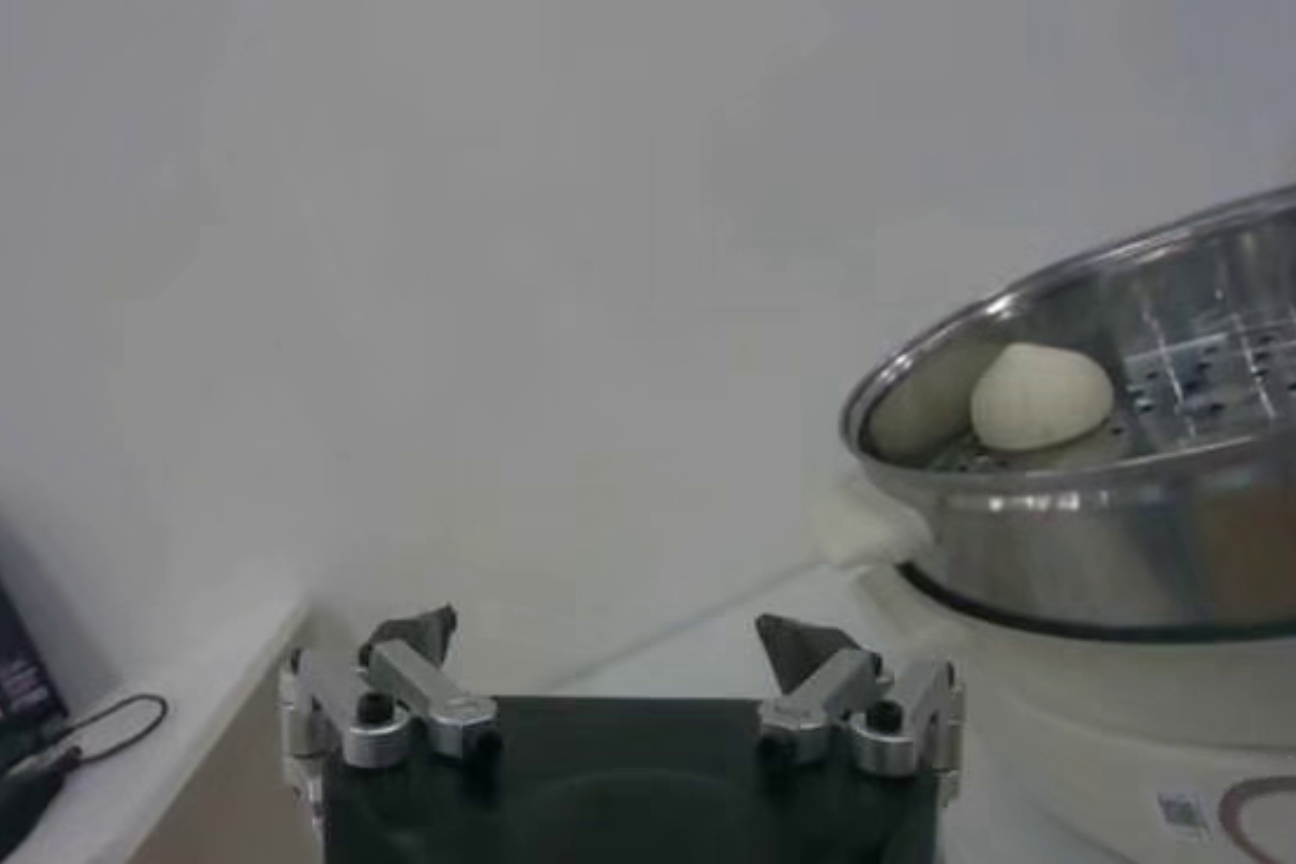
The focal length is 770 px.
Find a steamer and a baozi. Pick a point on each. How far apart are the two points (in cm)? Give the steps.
Steamer: at (1139, 491), depth ~ 26.7 cm
Baozi: at (1038, 395), depth ~ 45.0 cm
Gap across the image ~ 8.6 cm
Depth gap = 45.0 - 26.7 = 18.3 cm
Straight-line distance = sqrt(gap across the image**2 + depth gap**2) = sqrt(8.6**2 + 18.3**2) = 20.2 cm
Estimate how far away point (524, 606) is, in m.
0.752
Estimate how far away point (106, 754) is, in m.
0.581
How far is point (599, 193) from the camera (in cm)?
66.9
